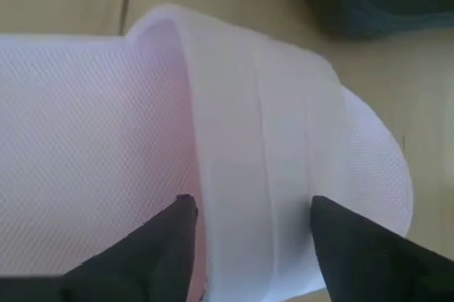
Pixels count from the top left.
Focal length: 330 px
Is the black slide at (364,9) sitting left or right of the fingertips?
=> Right.
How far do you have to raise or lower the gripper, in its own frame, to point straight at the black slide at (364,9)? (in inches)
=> Up: 2.8 inches.
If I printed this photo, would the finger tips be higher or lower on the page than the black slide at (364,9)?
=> Lower.
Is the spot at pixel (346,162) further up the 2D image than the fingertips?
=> Yes.
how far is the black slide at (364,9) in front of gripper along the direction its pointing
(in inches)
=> 3.3 inches.
